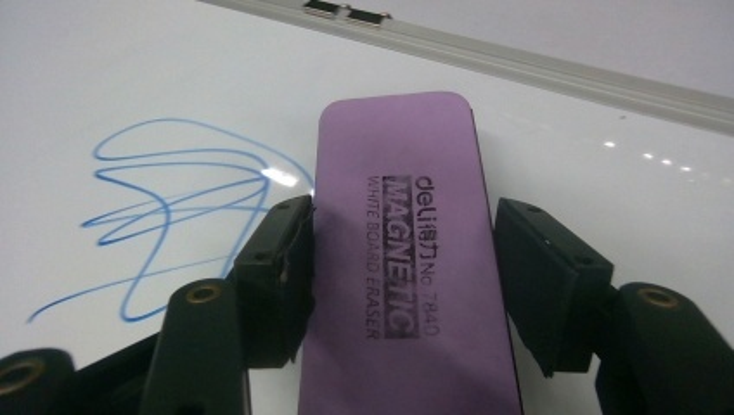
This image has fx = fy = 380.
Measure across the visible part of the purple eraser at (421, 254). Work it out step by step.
True span ~ 4.0 cm
Edges: (315, 254), (494, 254)
Apparent span = 494 - 315 = 179 px
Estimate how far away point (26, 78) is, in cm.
19.9
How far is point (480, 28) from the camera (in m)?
0.189
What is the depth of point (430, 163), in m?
0.095
